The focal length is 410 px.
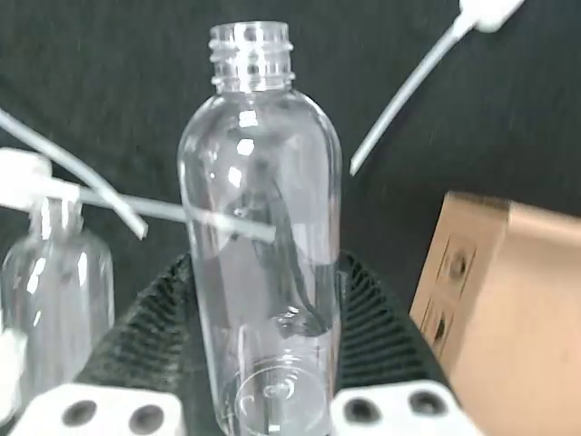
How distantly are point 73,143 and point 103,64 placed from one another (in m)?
0.038

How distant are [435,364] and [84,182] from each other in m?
0.169

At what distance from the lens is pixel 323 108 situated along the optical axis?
0.636 ft

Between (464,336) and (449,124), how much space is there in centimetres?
9.9

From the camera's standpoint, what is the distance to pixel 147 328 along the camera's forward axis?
0.100 meters

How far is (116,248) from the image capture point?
201 millimetres

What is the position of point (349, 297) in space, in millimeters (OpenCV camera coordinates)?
(18, 23, 113)

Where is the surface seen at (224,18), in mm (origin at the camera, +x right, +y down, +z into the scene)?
(-27, -86, 182)

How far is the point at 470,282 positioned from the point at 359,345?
0.092m

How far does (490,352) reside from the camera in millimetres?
227

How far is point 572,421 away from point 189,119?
0.907ft

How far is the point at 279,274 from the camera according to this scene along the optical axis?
10.7 cm

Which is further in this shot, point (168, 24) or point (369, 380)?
point (168, 24)

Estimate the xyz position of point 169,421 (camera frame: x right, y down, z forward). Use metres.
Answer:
(-0.021, 0.037, 0.075)

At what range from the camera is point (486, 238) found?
16.6 cm

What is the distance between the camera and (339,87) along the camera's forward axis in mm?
192

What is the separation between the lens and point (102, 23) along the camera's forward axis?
7.04 inches

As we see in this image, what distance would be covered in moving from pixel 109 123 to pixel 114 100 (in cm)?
1.1

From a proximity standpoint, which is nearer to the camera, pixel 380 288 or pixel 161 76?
pixel 380 288

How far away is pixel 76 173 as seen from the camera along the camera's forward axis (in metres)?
0.191
